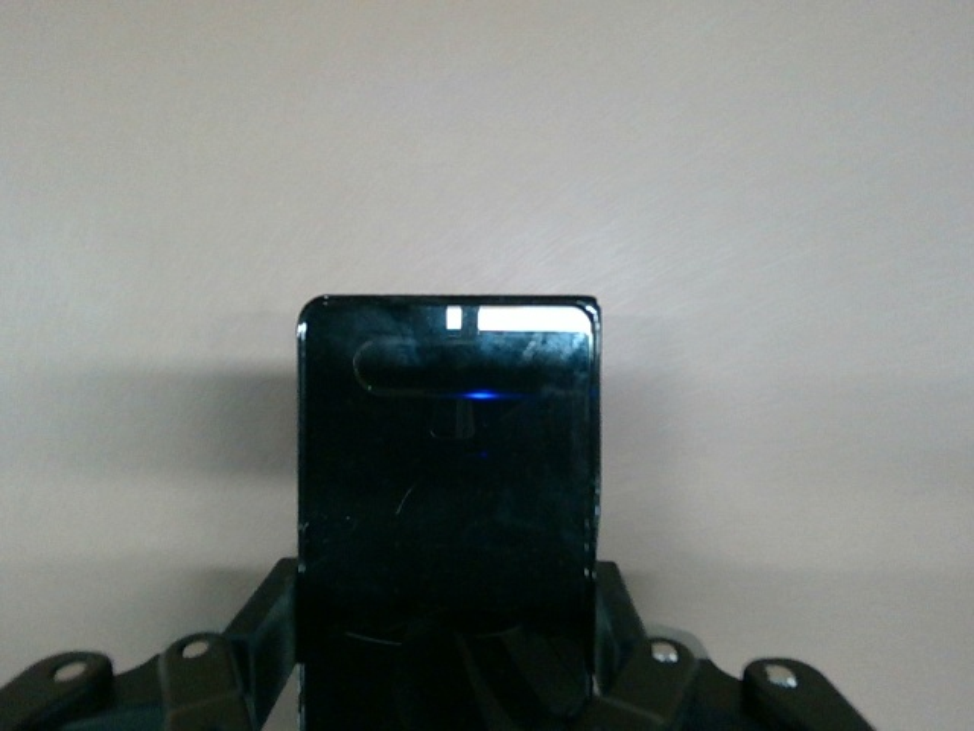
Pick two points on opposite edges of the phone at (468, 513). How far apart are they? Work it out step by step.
Actual span: about 6.9 cm
Endpoints: (299, 513), (597, 513)
Span in pixels = 597 - 299 = 298 px
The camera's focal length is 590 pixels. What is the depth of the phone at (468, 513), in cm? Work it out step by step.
Depth = focal length * actual span / span in pixels = 590 * 6.9 / 298 = 13.7 cm
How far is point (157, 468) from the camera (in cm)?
17.0
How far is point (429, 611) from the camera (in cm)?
13.6
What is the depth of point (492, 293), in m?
0.169
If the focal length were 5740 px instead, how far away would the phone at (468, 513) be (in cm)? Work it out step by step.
Depth = focal length * actual span / span in pixels = 5740 * 6.9 / 298 = 132.9 cm
